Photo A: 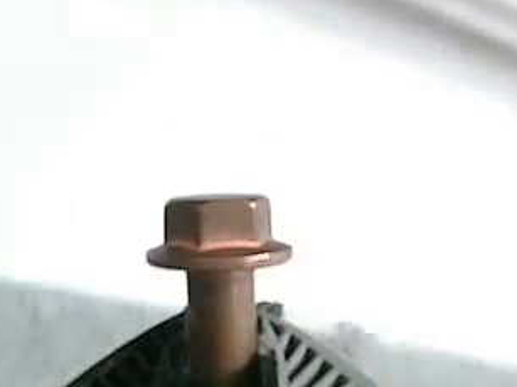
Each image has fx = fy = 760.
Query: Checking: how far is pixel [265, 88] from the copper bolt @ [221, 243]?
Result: About 14.7 inches.
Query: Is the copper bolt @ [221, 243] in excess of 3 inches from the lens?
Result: Yes.
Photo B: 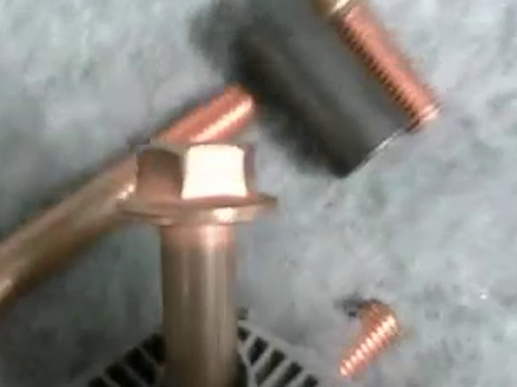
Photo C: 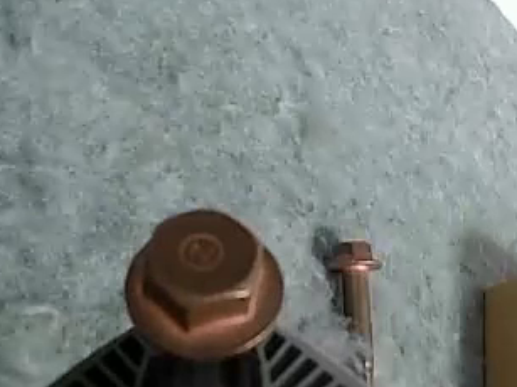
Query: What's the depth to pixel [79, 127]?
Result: About 8.8 inches.
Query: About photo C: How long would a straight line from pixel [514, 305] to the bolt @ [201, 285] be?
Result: About 10.3 inches.
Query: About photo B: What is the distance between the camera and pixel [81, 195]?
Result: About 5.5 inches.
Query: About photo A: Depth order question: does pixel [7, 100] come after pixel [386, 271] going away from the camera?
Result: No.
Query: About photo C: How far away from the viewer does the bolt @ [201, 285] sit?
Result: About 4.2 inches.
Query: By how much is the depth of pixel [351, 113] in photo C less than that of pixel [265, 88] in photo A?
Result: 6.2 inches.
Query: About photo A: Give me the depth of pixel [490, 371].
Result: About 26.7 inches.
